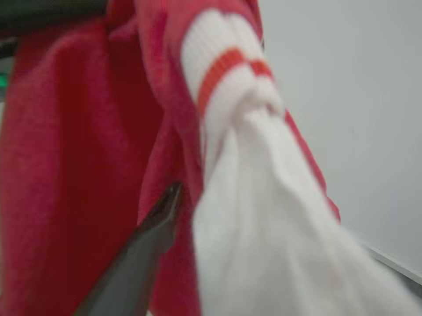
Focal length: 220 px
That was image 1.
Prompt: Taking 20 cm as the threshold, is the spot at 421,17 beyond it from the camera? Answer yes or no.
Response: Yes.

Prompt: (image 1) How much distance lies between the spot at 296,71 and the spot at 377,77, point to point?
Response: About 19.0 cm.

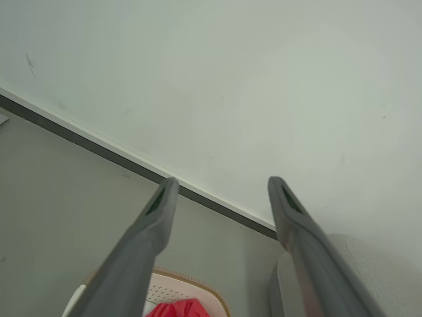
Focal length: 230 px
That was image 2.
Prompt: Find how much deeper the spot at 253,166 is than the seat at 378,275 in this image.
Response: About 22.0 cm.

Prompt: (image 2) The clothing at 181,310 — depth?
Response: About 44.2 cm.

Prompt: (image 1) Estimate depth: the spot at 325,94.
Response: About 51.4 cm.

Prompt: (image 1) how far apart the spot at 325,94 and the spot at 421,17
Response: About 22.1 cm.

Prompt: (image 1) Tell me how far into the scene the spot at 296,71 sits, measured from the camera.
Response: About 55.0 cm.

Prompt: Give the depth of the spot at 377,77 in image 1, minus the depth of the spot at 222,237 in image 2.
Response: -33.1 cm.

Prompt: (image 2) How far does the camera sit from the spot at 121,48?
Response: About 50.4 cm.

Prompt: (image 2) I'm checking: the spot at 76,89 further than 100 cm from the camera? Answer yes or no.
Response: No.

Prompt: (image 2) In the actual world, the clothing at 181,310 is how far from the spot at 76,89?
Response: About 56.3 cm.

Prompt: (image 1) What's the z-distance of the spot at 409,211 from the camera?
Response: About 45.2 cm.

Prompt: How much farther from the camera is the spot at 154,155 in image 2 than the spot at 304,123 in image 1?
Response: 10.8 cm.

